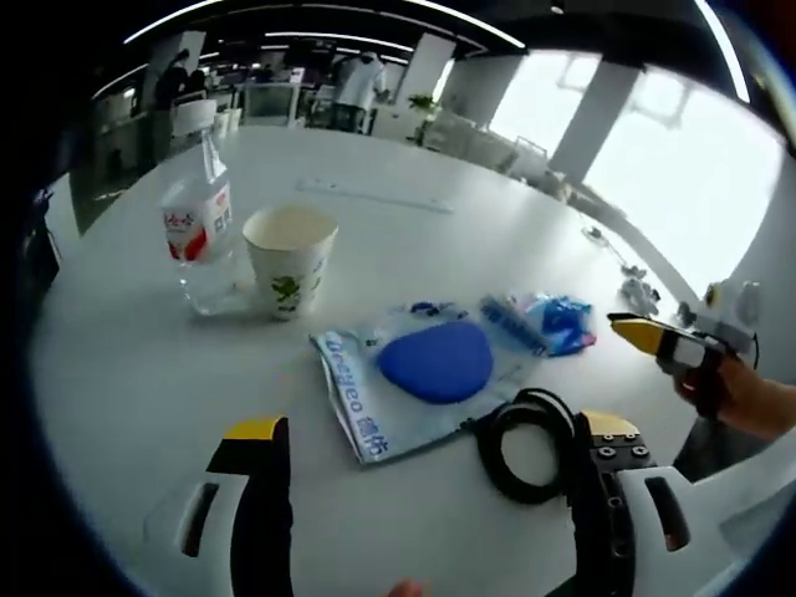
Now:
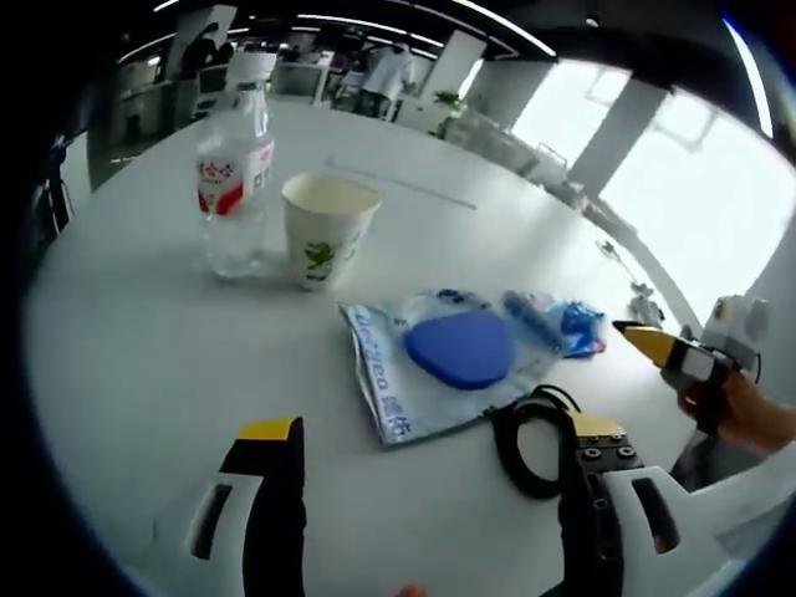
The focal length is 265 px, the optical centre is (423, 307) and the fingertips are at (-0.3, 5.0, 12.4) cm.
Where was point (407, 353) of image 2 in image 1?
[381, 373]
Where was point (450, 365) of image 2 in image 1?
[426, 380]
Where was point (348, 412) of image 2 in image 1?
[325, 435]
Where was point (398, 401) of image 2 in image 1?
[374, 421]
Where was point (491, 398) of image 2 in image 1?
[470, 410]
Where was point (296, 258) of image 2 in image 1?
[265, 292]
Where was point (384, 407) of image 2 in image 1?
[360, 429]
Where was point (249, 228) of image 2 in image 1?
[220, 266]
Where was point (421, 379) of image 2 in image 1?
[396, 398]
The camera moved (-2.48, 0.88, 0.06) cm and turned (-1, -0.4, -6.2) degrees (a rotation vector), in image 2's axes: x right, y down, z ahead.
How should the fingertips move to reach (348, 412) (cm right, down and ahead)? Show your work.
Same point in image 1: (325, 435)
Lens distortion: too large to triangulate
Depth by eye ~ 16.1 cm
Right of the camera ~ -5.0 cm
Down from the camera ~ 7.0 cm
From the fingertips = (right, down, depth) - fingertips = (-5.0, 7.0, 16.1) - (-0.3, 5.0, 12.4) = (-4.7, 2.0, 3.7) cm
Between the fingers? no
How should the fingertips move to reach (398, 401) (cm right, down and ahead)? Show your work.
Same point in image 1: (374, 421)
Lens distortion: too large to triangulate
Depth by eye ~ 17.2 cm
Right of the camera ~ -1.7 cm
Down from the camera ~ 6.4 cm
From the fingertips = (right, down, depth) - fingertips = (-1.7, 6.4, 17.2) - (-0.3, 5.0, 12.4) = (-1.4, 1.4, 4.8) cm
Between the fingers? no
